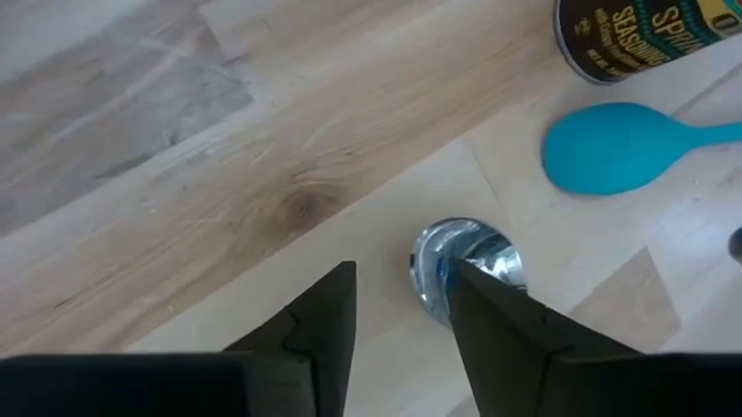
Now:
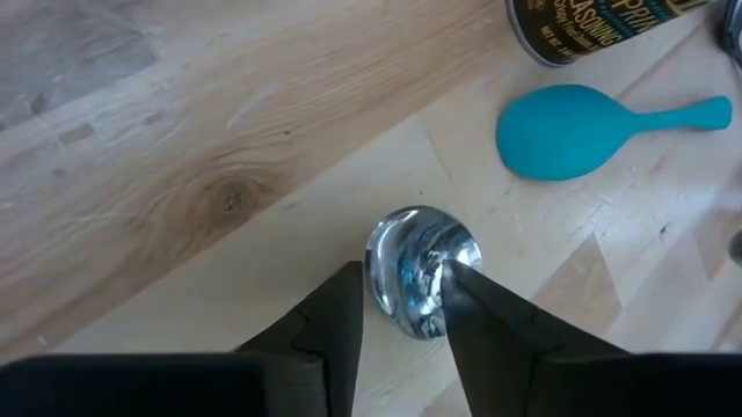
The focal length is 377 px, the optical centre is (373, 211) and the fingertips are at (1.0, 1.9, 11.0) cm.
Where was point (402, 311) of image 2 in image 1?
[442, 307]
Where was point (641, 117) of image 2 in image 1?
[700, 132]
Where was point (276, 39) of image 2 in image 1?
[342, 78]
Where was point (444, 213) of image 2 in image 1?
[483, 224]
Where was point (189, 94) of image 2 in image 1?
[275, 125]
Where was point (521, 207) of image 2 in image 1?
[566, 220]
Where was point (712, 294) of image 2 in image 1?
out of view
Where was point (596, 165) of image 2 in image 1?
[647, 179]
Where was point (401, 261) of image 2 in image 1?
[440, 266]
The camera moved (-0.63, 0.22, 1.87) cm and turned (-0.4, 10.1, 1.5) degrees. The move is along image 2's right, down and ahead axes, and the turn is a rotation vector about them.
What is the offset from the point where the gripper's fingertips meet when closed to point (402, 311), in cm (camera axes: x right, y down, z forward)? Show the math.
Match in image 1: (442, 307)
Lens distortion: small
Without the rotation = (442, 307) rotated by (0.4, -10.1, -1.5) degrees = (377, 302)
Shift in x = 377 - 402 = -25 px
Pixels from centre = 377 - 373 = 4 px
Depth = (focal length * move right - pixels from centre * move ahead) / shift = (377 * (-0.63) - 4 * 1.87) / (-25) = (-237.51 - 7.48) / (-25) = -244.99 / (-25) = 9.8 cm
Right of the camera = (x - centre x) * depth / focal length = (402 - 373) * 9.8 / 377 = 0.8 cm
Down from the camera = (y - centre y) * depth / focal length = (311 - 211) * 9.8 / 377 = 2.6 cm
Offset = (right, down, depth) - fingertips = (0.8, 2.6, 9.8) - (1.0, 1.9, 11.0) = (-0.2, 0.7, -1.2) cm
Between the fingers? yes
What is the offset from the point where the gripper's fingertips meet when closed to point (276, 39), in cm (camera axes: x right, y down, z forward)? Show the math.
Match in image 1: (342, 78)
Lens distortion: small
Without the rotation = (342, 78) rotated by (0.4, -10.1, -1.5) degrees = (270, 73)
Shift in y = 73 - 39 = 34 px
Pixels from centre = 73 - 211 = -138 px
Depth = (focal length * move down - pixels from centre * move ahead) / shift = (377 * 0.22 - (-138) * 1.87) / 34 = (82.94 - (-258.06)) / 34 = 341 / 34 = 10.0 cm
Right of the camera = (x - centre x) * depth / focal length = (276 - 373) * 10.0 / 377 = -2.6 cm
Down from the camera = (y - centre y) * depth / focal length = (39 - 211) * 10.0 / 377 = -4.6 cm
Offset = (right, down, depth) - fingertips = (-2.6, -4.6, 10.0) - (1.0, 1.9, 11.0) = (-3.6, -6.5, -1.0) cm
Between the fingers? no
